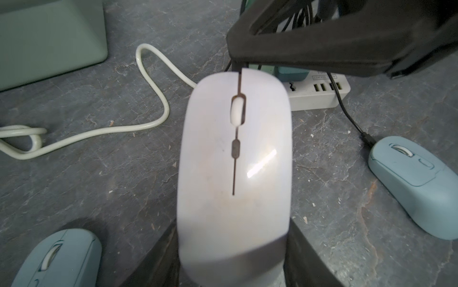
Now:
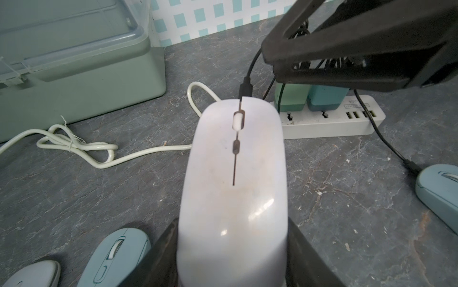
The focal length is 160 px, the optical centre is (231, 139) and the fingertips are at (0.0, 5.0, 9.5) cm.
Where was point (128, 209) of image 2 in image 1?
[69, 205]
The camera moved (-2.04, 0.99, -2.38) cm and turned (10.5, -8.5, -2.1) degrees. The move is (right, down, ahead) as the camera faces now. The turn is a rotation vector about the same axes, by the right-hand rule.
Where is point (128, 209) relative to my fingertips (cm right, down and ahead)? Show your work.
Same point in image 1: (69, 205)
Lens distortion: small
With the camera's turn undone = (69, 205) rotated by (-10.5, 8.5, 2.1) degrees = (97, 225)
Shift in x = 97 - 128 = -31 px
Pixels from centre = 97 - 231 = -134 px
Depth = (focal length * move right - pixels from centre * move ahead) / shift = (160 * (-2.04) - (-134) * (-2.38)) / (-31) = (-326.4 - 318.92) / (-31) = -645.32 / (-31) = 20.8 cm
Right of the camera ≈ -13.4 cm
Down from the camera ≈ 8.5 cm
Offset = (right, down, depth) - fingertips = (-13.4, 8.5, 20.8) - (0.0, 5.0, 9.5) = (-13.4, 3.5, 11.3) cm
Would the fingertips close on that exact spot? no
